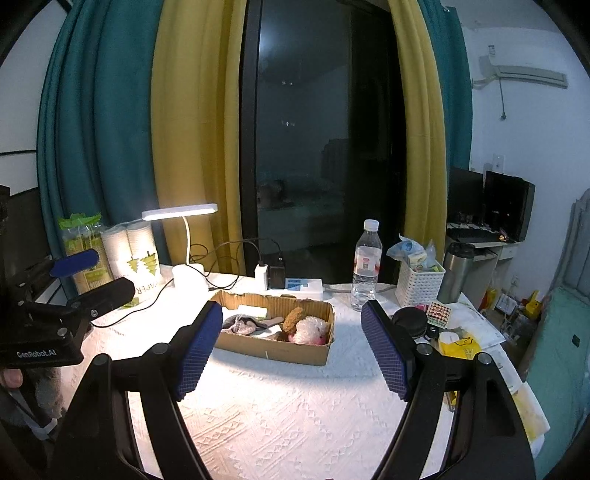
The spot at pixel (169, 212) is at a depth of 38 cm.
Between the spot at pixel (310, 302) and the spot at pixel (310, 154), the more distant from the lens is the spot at pixel (310, 154).
The distance from the camera to the spot at pixel (455, 320) comes out to 40 cm.
In camera coordinates, the spot at pixel (238, 271) has a depth of 84 cm.
As far as I can tell, the spot at pixel (195, 298) is 56 cm from the camera.
The spot at pixel (164, 335) sits 43 cm from the camera.
The 3D distance between the spot at pixel (195, 298) and the spot at pixel (310, 302) comes to 31 cm.
